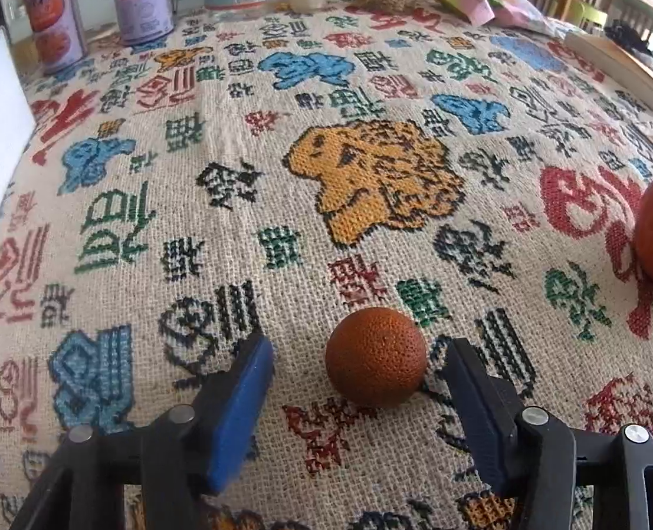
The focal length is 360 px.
Question: which is deeper point (419, 199) or the small orange seen at (376, 357)
A) point (419, 199) B) the small orange seen at (376, 357)
Answer: A

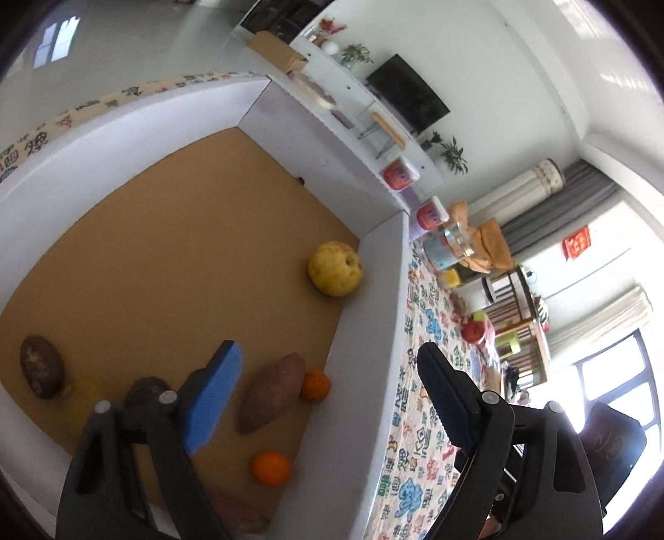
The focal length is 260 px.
Question: which is deeper the yellow apple seen at (335, 269) or the white box seen at (374, 332)
A) the white box B) the yellow apple
Answer: B

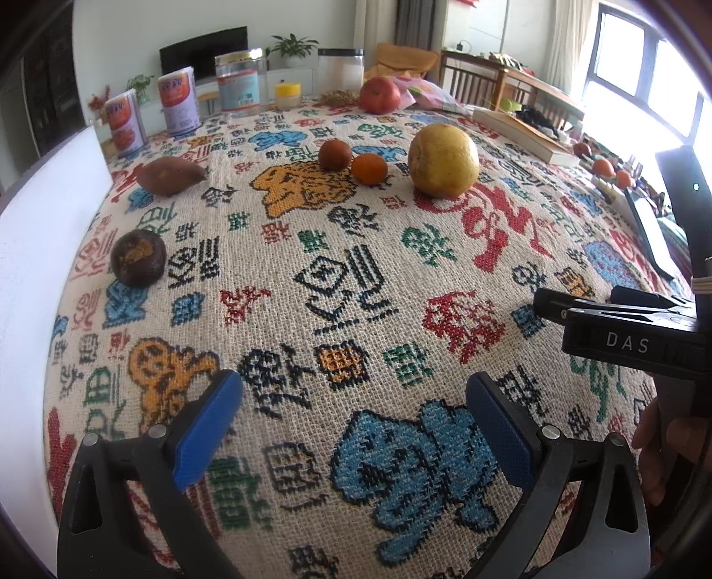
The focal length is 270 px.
Question: which is deeper point (486, 307) or the big yellow pear seen at (444, 159)
A) point (486, 307) B) the big yellow pear seen at (444, 159)
Answer: B

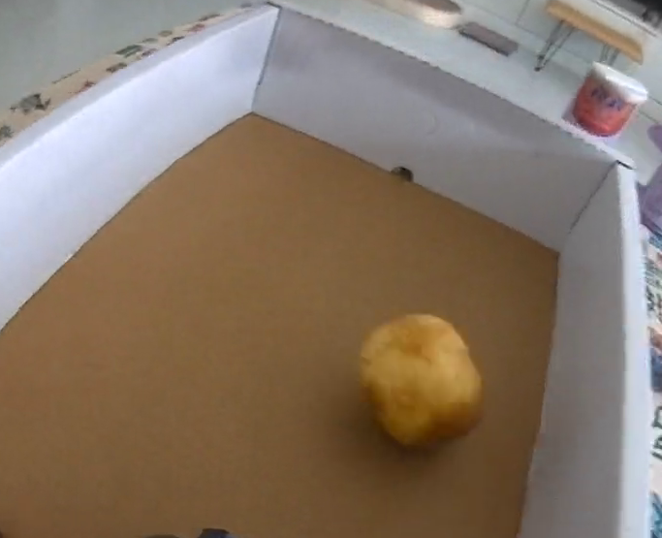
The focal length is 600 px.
Question: which is deeper the white-walled box seen at (594, 356) or point (476, 173)
A) point (476, 173) B) the white-walled box seen at (594, 356)
Answer: A

